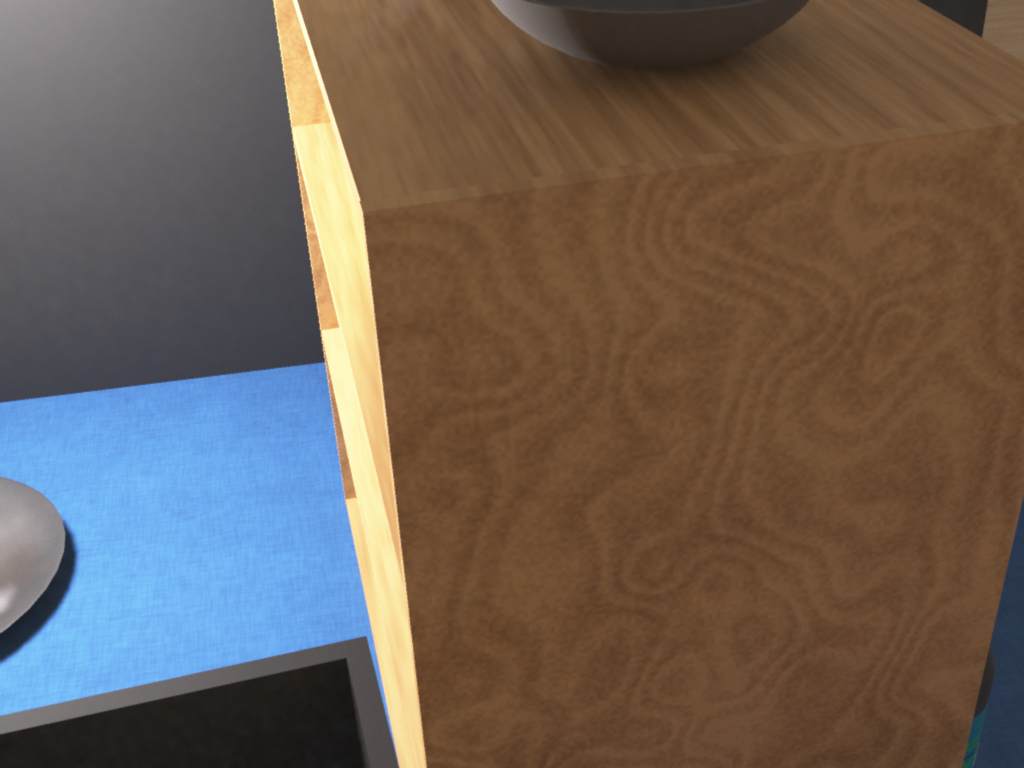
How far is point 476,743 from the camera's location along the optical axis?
53.1cm

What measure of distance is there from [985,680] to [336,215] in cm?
46.1

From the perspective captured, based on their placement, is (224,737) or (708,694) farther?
(224,737)

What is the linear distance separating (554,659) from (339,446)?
0.565m

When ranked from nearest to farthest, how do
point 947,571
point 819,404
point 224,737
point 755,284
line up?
point 755,284 → point 819,404 → point 947,571 → point 224,737

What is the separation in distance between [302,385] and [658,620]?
0.786 meters

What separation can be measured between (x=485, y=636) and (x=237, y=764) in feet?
0.964

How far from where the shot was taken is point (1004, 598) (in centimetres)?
96.5

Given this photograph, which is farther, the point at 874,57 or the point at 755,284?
the point at 874,57

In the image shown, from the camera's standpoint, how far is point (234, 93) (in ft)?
3.684

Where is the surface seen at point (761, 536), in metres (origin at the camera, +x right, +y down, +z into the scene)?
(0.098, 0.060, 0.505)

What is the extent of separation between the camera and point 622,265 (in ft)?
1.391

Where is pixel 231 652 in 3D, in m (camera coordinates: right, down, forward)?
(-0.208, 0.199, 0.950)

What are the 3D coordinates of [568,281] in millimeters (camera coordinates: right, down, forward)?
(19, -34, 423)

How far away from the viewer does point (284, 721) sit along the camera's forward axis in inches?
28.28

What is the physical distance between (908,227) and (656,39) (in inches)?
4.32

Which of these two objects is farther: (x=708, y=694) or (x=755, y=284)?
(x=708, y=694)

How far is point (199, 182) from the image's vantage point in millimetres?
1161

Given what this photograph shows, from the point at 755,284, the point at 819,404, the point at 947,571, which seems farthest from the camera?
the point at 947,571

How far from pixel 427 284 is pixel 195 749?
1.344 feet

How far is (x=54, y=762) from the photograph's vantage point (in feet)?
2.262

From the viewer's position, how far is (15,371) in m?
1.232

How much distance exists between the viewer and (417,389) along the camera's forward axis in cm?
43.1
